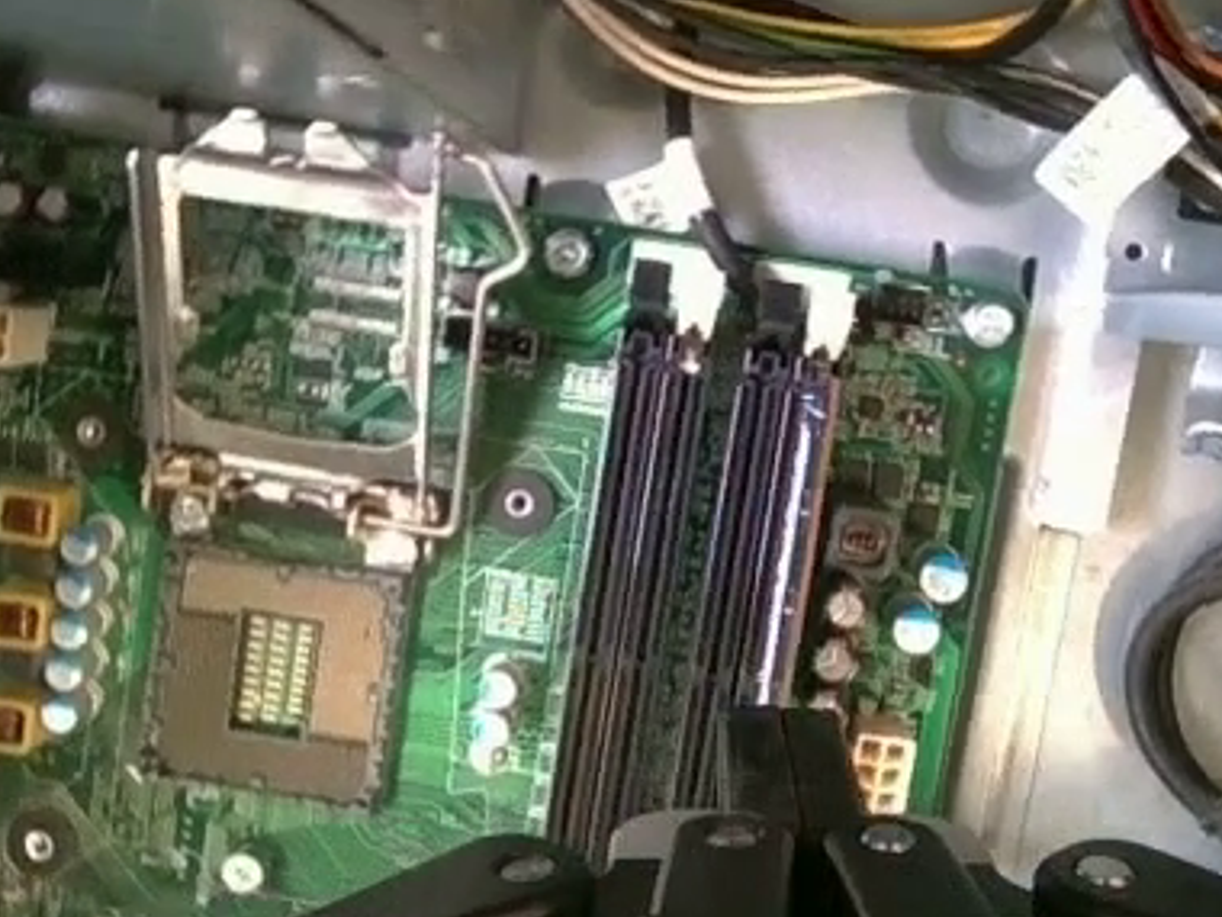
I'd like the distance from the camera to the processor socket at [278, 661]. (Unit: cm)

22.1 centimeters

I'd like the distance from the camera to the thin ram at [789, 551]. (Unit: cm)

19.7 centimeters

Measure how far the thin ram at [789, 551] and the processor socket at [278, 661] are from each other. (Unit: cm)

9.3 centimeters

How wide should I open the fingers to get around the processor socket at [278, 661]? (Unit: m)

0.040 meters

